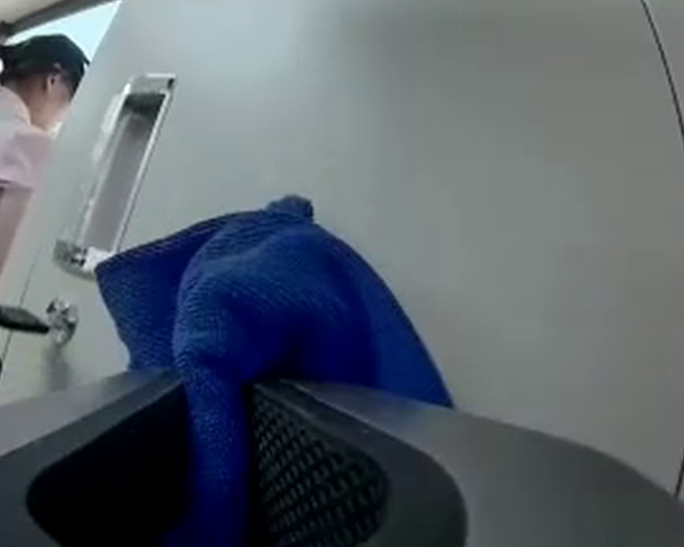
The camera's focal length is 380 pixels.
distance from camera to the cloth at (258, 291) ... 103 millimetres.
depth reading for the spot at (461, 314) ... 117 millimetres.
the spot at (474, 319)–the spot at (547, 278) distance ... 24 millimetres.
